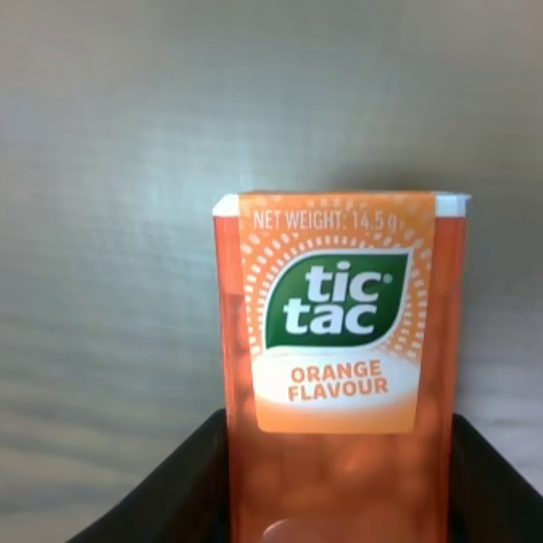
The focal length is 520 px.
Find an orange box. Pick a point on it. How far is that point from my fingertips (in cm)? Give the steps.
Where the fingertips would meet: pixel (330, 447), depth ≈ 9.6 cm
Orange box: pixel (337, 260), depth ≈ 7.3 cm
Forward = object depth − fingertip depth = 7.3 − 9.6 = -2.3 cm
Right of the fingertips ≈ 0.1 cm
Down from the fingertips ≈ -3.5 cm
Distance = √(forward² + right² + down²) = √((-2.3)² + 0.1² + (-3.5)²) = 4.2 cm
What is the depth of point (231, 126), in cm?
13.3
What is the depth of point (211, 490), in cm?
8.0
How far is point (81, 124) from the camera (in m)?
0.13
